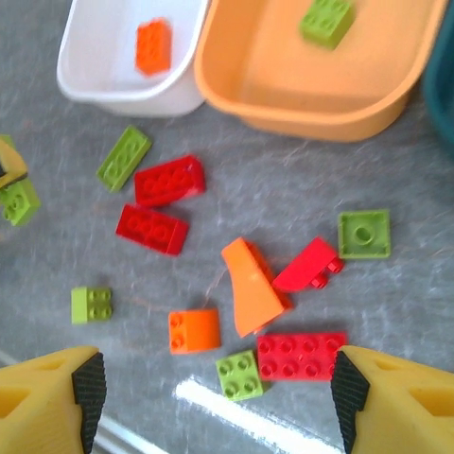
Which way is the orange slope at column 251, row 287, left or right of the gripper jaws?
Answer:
Right
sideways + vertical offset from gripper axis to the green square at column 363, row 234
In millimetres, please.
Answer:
Right by 102 millimetres, down by 46 millimetres
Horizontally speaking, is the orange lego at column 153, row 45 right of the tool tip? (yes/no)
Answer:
No
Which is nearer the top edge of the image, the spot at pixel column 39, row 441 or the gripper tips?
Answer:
The gripper tips
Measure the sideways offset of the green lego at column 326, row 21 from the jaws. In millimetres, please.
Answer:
Right by 87 millimetres
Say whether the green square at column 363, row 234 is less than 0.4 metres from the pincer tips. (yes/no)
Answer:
Yes
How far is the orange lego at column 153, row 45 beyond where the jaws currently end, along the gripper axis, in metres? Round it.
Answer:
About 0.35 metres
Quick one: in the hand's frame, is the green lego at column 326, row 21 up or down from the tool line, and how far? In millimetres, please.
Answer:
Up by 90 millimetres
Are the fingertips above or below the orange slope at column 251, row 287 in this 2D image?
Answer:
Below
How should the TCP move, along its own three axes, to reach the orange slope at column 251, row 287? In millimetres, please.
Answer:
Right by 25 millimetres, down by 88 millimetres, forward by 155 millimetres
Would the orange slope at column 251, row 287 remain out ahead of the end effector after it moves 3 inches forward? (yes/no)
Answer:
Yes
